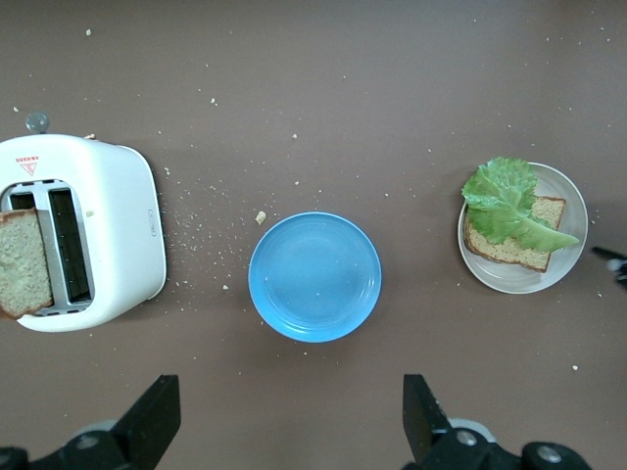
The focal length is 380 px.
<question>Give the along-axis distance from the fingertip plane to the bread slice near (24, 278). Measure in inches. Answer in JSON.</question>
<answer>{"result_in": 8.9}</answer>
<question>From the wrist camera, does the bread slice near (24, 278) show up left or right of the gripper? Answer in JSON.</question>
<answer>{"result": "left"}</answer>
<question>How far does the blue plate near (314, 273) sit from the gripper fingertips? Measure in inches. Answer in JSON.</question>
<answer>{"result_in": 16.5}</answer>
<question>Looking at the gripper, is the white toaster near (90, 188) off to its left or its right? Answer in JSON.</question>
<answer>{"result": "left"}</answer>
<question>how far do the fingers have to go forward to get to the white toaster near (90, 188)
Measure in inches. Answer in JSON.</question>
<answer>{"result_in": 10.0}</answer>
